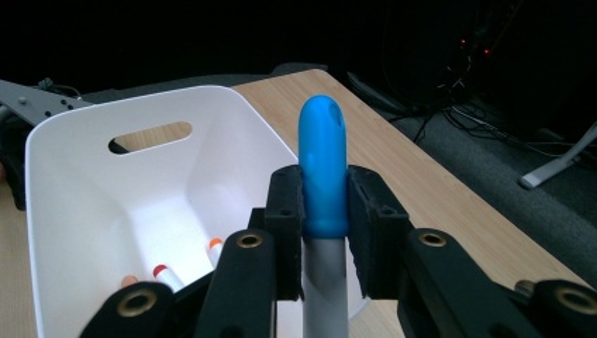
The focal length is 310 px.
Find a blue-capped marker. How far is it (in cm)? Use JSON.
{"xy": [321, 128], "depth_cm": 11.2}
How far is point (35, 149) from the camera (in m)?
0.234
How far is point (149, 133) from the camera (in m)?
0.468
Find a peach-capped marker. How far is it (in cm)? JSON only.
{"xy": [165, 275], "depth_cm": 30.8}
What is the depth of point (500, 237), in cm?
42.1
